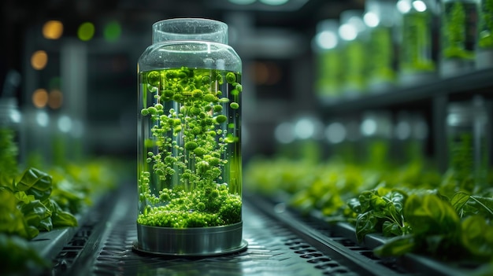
Set the gripper width for the leafy plant at 379,212: how wide is it?
approx. 58 mm

Looking at the green algae bioreactor tube at 188,141, how wide is it?
approx. 112 mm

How far does the green algae bioreactor tube at 188,141 extend at its longest?
approx. 261 mm

Pick the nearer of the metal base of jar at 190,241 and the green leaf at 431,215.
the green leaf

